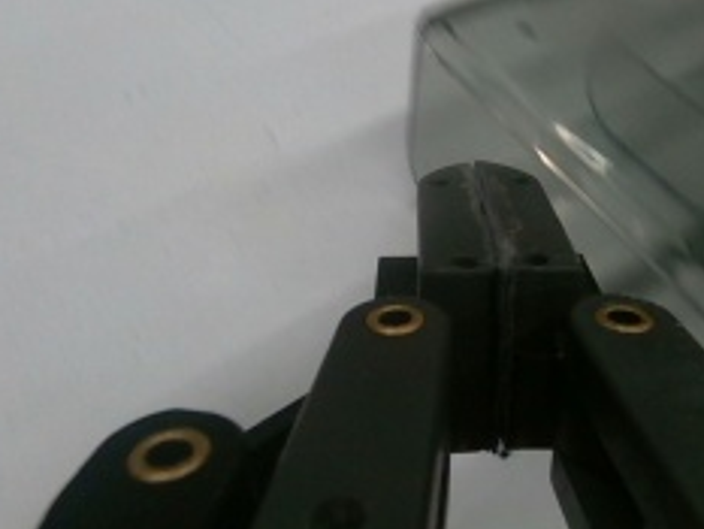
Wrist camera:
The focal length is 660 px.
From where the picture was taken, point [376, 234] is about 160 millimeters away.
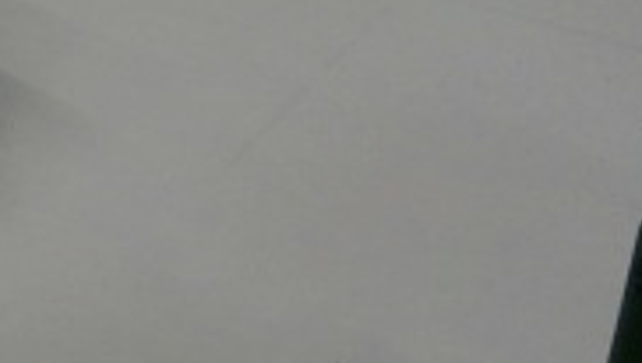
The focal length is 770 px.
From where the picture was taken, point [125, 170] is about 200 millimeters away.
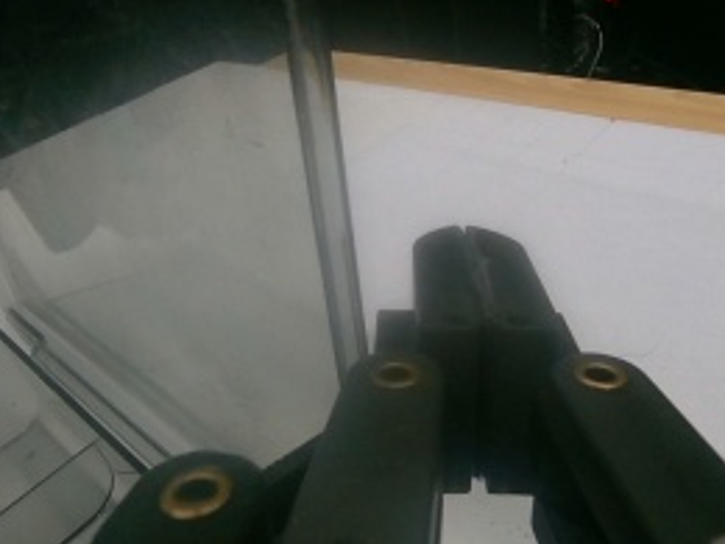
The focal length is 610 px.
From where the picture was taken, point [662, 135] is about 319 millimeters away.
